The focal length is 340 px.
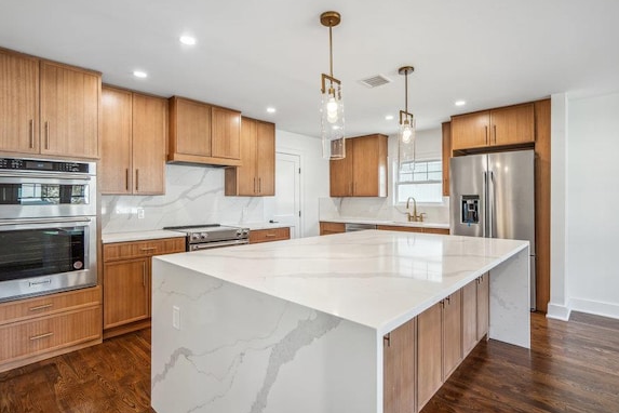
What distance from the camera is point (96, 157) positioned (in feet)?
9.48

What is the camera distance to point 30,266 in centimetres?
257

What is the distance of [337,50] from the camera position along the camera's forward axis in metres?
2.50

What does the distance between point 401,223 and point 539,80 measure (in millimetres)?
2497

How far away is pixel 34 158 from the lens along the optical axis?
257 cm

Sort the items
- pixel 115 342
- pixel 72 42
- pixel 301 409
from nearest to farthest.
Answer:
pixel 301 409 < pixel 72 42 < pixel 115 342

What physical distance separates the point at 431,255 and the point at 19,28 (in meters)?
3.04

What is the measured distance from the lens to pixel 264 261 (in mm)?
1840

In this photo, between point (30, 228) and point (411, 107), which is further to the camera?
point (411, 107)

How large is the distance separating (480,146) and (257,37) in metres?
3.10

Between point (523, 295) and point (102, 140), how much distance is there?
403cm

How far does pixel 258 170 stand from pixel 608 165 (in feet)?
13.4

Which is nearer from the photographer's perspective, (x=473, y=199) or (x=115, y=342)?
(x=115, y=342)

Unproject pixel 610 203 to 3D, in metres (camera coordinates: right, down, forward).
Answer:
(3.26, -0.03, 3.64)

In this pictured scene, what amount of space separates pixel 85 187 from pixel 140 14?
1.56m

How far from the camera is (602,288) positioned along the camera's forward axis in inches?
146

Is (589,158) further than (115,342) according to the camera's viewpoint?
Yes

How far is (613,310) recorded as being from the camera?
363 cm

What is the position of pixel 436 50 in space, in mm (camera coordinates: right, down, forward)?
(961, -1179, 2504)

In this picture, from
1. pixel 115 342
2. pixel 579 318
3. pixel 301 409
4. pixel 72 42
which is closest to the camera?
pixel 301 409

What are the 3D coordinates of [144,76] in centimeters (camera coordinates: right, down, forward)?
(-151, -119, 304)

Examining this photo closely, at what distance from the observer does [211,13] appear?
201 cm

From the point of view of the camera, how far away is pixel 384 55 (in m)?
2.59
